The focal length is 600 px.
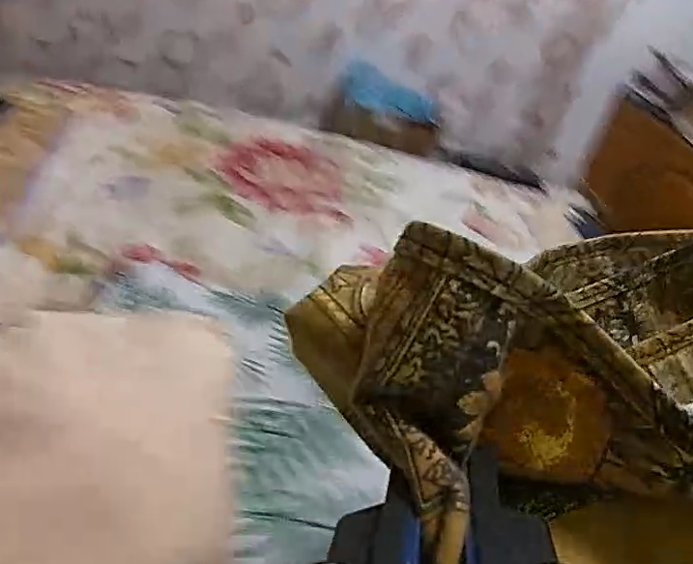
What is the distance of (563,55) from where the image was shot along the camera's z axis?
1.95 metres

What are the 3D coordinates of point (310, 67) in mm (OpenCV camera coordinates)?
(-137, -718, 1911)

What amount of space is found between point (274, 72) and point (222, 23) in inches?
9.64

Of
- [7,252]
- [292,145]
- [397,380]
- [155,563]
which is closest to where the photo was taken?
[397,380]

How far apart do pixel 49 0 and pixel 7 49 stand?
22.8cm

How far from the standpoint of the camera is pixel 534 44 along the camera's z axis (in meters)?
1.92

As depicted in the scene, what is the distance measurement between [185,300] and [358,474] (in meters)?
0.52

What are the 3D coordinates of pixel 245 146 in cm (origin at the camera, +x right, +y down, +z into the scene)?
(-21.6, -27.9, 120.6)

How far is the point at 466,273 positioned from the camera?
0.388 feet

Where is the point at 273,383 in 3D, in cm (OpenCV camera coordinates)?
(-8.4, 11.2, 65.6)

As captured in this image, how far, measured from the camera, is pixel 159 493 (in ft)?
0.60

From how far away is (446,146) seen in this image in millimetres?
2092

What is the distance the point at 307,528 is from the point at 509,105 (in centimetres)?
205.8

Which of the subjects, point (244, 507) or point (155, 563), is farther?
point (244, 507)

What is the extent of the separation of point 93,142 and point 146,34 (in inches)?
36.98

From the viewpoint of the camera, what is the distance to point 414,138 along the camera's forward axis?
184.2cm

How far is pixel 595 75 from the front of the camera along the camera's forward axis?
2.03 meters

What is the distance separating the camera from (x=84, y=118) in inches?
41.83

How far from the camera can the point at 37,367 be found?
0.22m

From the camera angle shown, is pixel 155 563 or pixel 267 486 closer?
pixel 155 563

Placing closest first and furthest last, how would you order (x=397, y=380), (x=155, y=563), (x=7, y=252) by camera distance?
1. (x=397, y=380)
2. (x=155, y=563)
3. (x=7, y=252)

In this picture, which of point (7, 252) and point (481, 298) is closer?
point (481, 298)

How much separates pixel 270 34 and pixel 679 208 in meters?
1.46
